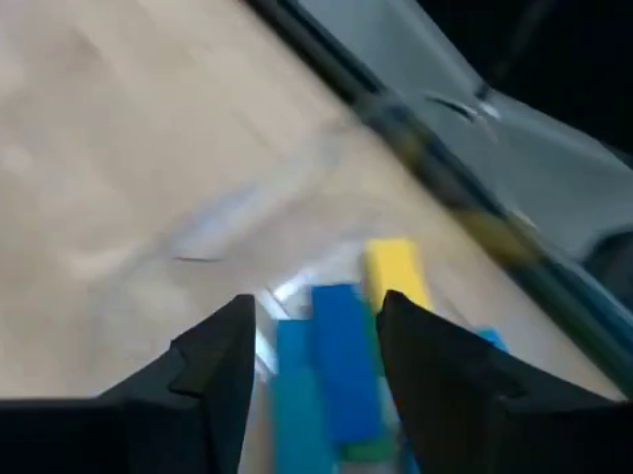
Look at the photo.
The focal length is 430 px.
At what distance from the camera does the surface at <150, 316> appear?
225 mm.

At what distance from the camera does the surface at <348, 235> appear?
257 mm.

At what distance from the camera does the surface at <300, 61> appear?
302 mm.

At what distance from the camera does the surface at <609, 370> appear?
242 mm.

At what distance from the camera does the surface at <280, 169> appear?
268 mm.

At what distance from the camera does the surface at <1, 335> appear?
211 mm.

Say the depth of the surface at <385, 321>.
101 mm.

